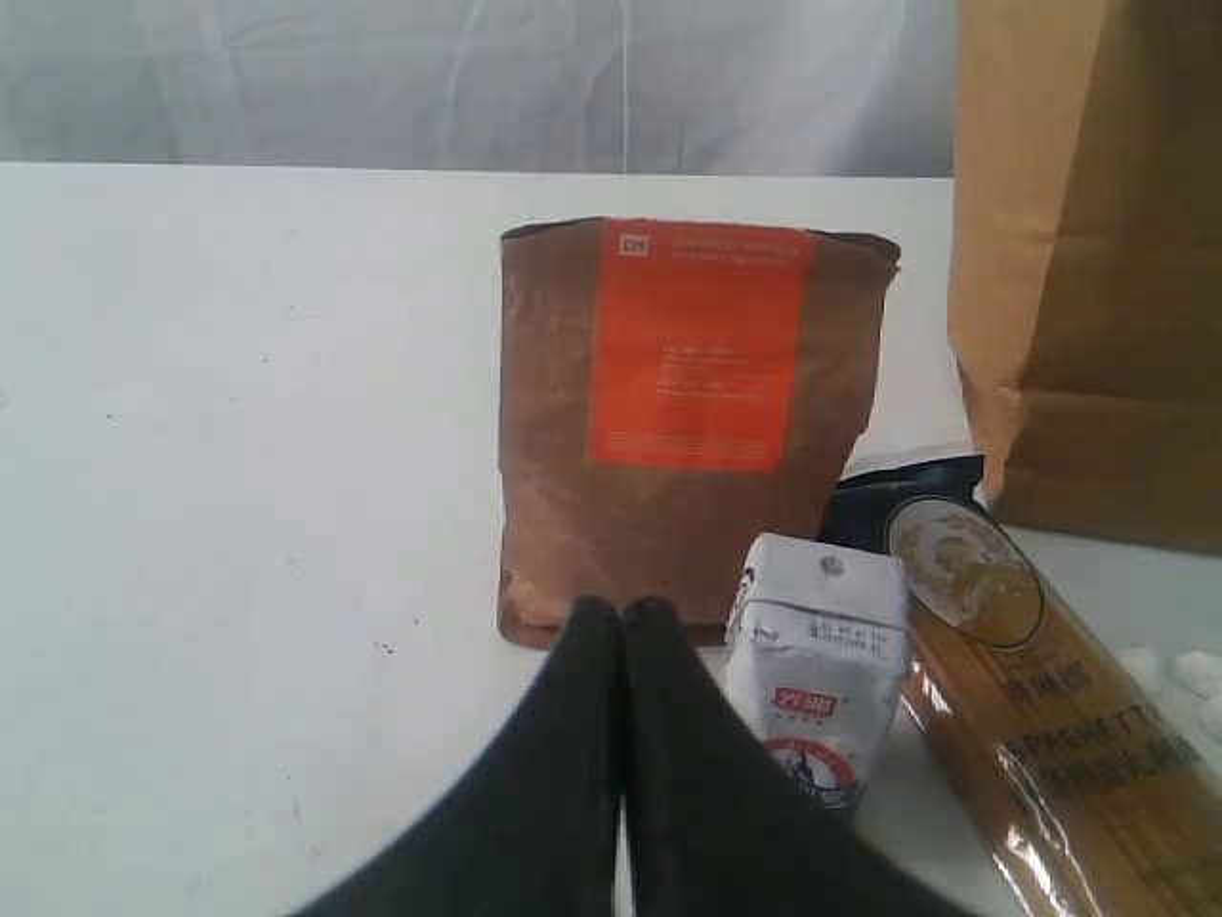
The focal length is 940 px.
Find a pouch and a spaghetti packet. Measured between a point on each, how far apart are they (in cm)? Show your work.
Pouch: at (690, 413), depth: about 30.7 cm
Spaghetti packet: at (1043, 707), depth: about 32.6 cm
Gap across the image: about 15.9 cm
Depth gap = 32.6 - 30.7 = 1.9 cm
Straight-line distance = sqrt(gap across the image^2 + depth gap^2) = sqrt(15.9^2 + 1.9^2) = 16.0 cm
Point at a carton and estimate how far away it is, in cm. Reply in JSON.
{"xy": [827, 658], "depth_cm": 24.9}
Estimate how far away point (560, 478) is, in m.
0.315
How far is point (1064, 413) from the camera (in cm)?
39.9
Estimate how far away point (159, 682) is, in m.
0.347
